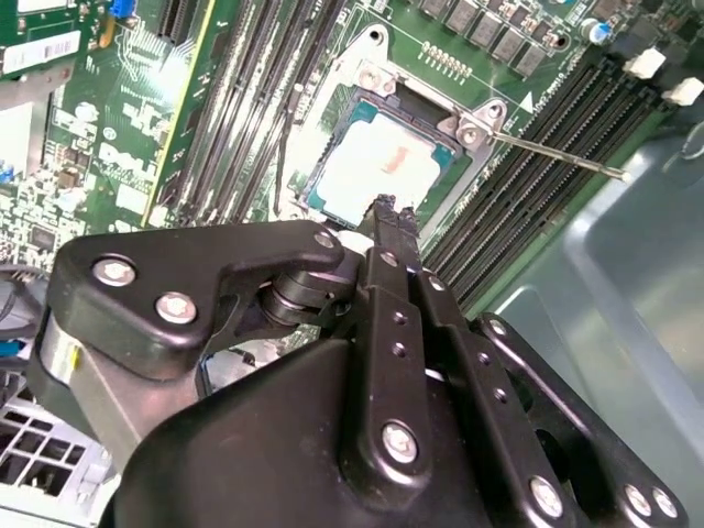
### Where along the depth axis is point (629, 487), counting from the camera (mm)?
approximately 81 mm

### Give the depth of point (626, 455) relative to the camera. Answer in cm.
approximately 8.9 cm

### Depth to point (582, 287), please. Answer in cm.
approximately 18.4 cm

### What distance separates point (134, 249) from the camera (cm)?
approximately 7.6 cm

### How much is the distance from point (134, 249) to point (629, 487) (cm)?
approximately 10.1 cm

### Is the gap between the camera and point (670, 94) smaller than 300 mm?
yes

